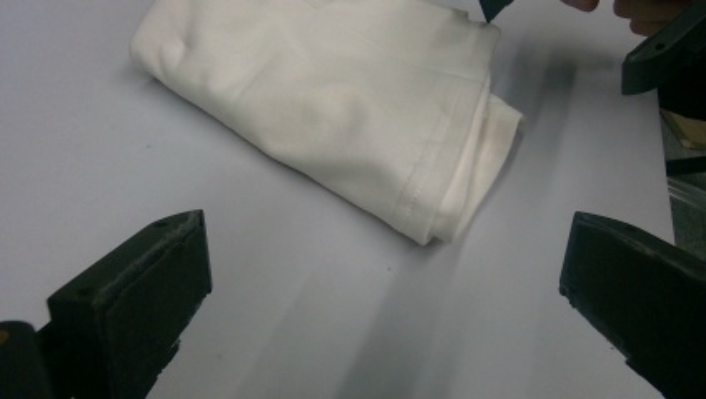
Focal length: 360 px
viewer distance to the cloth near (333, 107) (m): 0.170
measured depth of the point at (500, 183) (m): 0.194
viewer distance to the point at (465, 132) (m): 0.171
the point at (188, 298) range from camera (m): 0.078
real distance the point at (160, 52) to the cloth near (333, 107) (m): 0.092
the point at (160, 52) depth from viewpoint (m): 0.179
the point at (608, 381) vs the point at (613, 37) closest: point at (608, 381)
